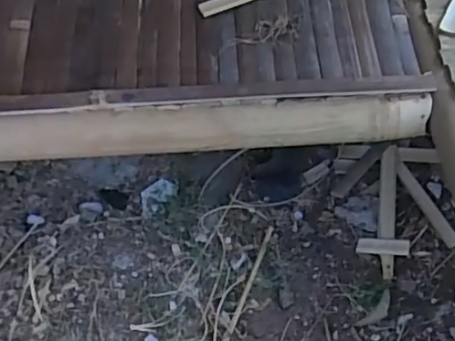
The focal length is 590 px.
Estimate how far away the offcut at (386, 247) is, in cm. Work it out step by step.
Edge pixels: (356, 245), (410, 248)
Actual size ≈ 7.9 cm
Size in the image = √((410 − 356)² + (248 − 245)²) = 54 px
Depth = focal length × actual size ÷ size in the image = 590 × 7.9 ÷ 54 = 86.3 cm
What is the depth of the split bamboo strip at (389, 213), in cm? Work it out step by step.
Edge pixels: (389, 145), (384, 280)
Actual size ≈ 20.5 cm
Size in the image = √((389 − 384)² + (280 − 145)²) = 135 px
Depth = focal length × actual size ÷ size in the image = 590 × 20.5 ÷ 135 = 89.6 cm
